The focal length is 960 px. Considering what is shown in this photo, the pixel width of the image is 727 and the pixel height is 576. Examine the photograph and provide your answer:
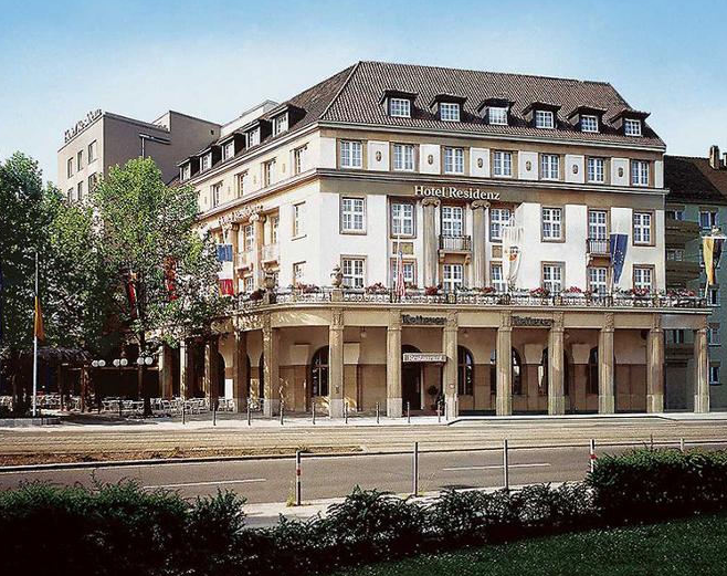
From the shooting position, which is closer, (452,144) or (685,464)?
(685,464)

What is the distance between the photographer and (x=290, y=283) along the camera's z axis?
189ft

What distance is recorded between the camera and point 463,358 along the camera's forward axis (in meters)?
59.1

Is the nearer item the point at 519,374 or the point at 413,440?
the point at 413,440

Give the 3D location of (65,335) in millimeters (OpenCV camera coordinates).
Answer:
(-15983, 2550, 51720)

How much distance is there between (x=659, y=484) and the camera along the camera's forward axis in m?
17.5

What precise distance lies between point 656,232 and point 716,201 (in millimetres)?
11034

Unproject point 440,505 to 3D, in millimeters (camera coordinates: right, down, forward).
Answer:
(1211, 3431, 15189)

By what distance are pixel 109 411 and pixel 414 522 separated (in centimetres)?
4508

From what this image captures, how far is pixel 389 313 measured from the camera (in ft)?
170

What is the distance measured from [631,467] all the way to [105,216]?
137 ft

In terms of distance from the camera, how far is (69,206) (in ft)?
197

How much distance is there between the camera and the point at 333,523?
1383 cm

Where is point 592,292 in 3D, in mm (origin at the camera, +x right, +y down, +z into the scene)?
(13571, 261, 57031)

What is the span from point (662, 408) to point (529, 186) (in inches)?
601

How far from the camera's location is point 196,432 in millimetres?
38222

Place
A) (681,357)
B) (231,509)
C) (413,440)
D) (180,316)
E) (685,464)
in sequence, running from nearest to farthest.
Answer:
1. (231,509)
2. (685,464)
3. (413,440)
4. (180,316)
5. (681,357)

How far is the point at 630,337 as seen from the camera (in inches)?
2419

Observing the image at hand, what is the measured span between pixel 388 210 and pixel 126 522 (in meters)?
44.5

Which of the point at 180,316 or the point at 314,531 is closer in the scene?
the point at 314,531

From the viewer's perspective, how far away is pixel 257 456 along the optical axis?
30.5 meters

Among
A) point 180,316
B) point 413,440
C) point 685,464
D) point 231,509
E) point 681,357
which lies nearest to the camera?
point 231,509

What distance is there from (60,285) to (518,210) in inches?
1055
